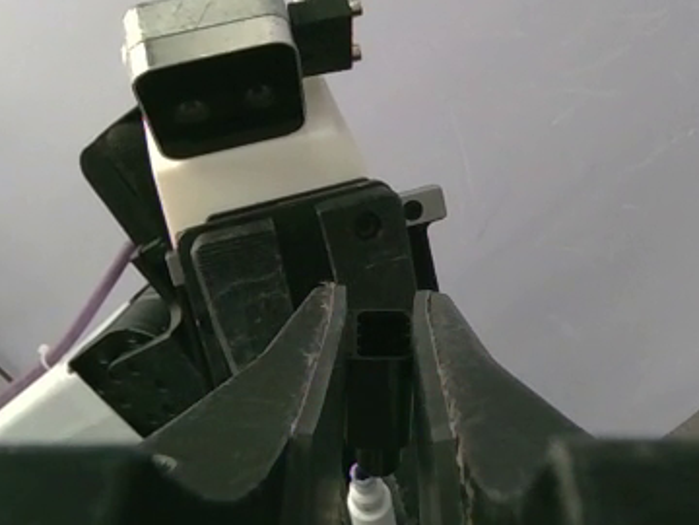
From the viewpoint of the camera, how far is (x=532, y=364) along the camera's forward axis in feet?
2.44

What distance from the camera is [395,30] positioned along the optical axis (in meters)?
0.67

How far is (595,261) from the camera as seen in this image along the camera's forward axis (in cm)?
71.2

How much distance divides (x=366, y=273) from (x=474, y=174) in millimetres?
495

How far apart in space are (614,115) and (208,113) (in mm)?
523

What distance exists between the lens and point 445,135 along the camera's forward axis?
68.8 cm

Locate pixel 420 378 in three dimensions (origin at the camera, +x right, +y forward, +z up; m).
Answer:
(0.009, 0.107, -0.014)

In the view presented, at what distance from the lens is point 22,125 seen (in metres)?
0.71

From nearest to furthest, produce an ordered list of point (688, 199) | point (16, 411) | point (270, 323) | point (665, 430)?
1. point (270, 323)
2. point (16, 411)
3. point (688, 199)
4. point (665, 430)

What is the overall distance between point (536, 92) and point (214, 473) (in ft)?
2.10

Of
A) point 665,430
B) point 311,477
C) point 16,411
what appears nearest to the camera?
point 311,477

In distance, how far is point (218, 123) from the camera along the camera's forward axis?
0.746 feet

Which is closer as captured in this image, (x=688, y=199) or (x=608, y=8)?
(x=608, y=8)

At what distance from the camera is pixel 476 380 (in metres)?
0.10

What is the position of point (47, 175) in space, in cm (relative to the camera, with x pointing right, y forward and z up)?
(-25.6, 72.6, 7.4)

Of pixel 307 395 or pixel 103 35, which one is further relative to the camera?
pixel 103 35

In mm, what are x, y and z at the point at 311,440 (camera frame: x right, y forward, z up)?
(-4, 86, -18)

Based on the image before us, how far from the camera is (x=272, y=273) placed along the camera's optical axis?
0.22m

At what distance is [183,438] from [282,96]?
152 millimetres

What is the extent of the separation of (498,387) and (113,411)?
0.31 metres

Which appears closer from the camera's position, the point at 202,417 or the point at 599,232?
the point at 202,417

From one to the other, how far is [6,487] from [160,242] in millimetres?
302

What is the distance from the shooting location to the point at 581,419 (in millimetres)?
757
